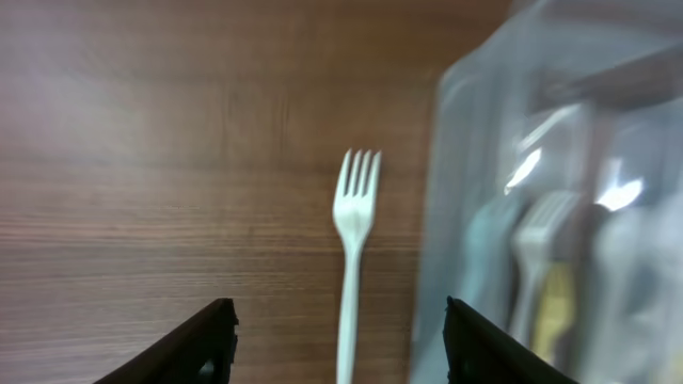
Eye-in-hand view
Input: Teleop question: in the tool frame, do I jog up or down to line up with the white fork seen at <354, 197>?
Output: down
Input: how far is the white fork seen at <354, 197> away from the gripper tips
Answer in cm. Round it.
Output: approximately 14 cm
